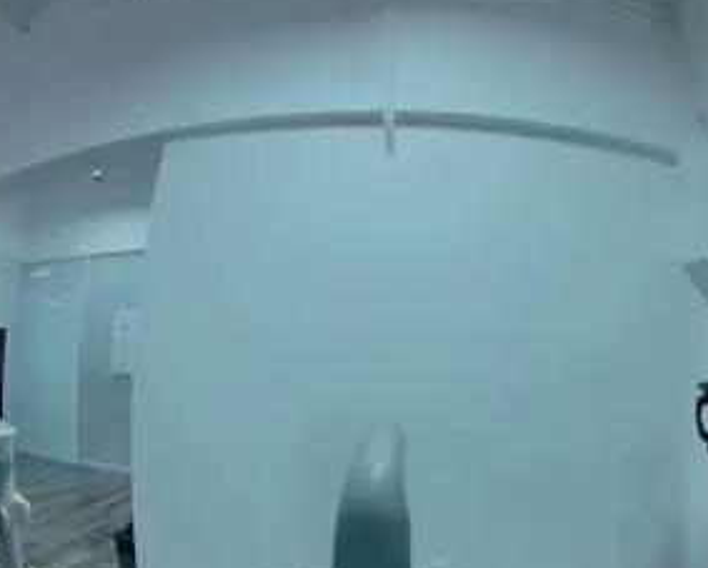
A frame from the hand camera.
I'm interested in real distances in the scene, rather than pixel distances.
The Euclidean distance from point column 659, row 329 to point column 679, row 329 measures 0.10m.
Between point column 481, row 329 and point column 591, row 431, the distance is 0.56m.
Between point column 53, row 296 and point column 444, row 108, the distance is 4.49m.
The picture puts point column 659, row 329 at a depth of 1.22m.
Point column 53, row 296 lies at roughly 3.80m from the camera.
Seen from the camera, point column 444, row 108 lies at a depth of 1.52m.
